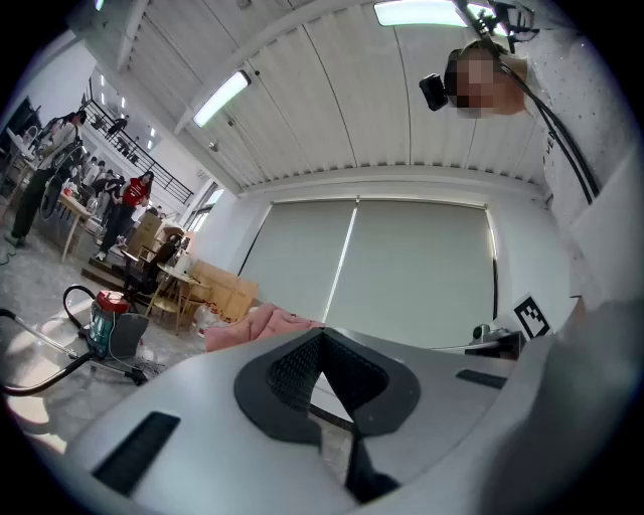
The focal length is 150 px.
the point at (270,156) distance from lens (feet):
7.2
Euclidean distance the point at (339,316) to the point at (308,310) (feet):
1.2
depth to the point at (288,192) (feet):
8.5
